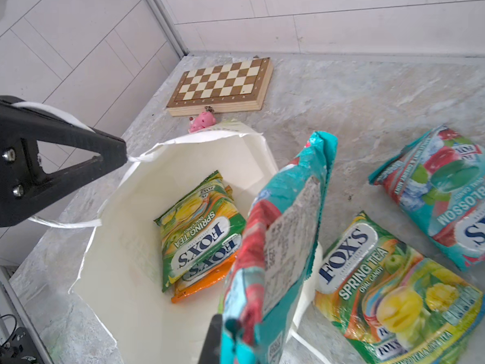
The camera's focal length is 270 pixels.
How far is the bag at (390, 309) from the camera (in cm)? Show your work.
Real size: about 12.2 cm
Opposite edges: (361, 355), (426, 257)
Size in the image = sqrt((426 - 361)^2 + (355 - 257)^2) = 118 px
Depth = focal length * real size / size in the image = 270 * 12.2 / 118 = 27.9 cm
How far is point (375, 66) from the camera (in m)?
0.50
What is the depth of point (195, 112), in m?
0.64
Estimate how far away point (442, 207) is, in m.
0.32
